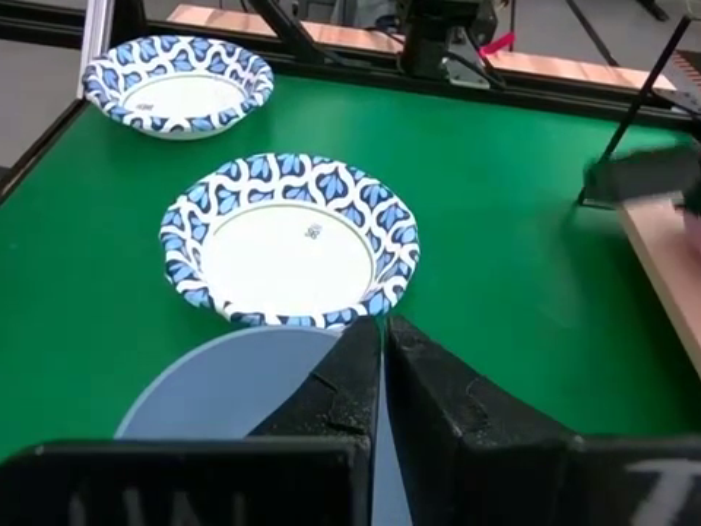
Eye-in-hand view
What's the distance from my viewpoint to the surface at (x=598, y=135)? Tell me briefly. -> 570 mm from the camera.
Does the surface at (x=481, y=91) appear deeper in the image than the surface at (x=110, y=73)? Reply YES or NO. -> YES
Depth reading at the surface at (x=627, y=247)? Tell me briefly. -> 432 mm.
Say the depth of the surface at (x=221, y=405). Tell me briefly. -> Roughly 244 mm.
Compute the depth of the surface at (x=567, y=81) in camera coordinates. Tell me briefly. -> Looks like 629 mm.
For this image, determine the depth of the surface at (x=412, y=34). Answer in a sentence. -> Its depth is about 563 mm.
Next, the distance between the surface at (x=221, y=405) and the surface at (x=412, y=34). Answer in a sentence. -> I'd say 492 mm.
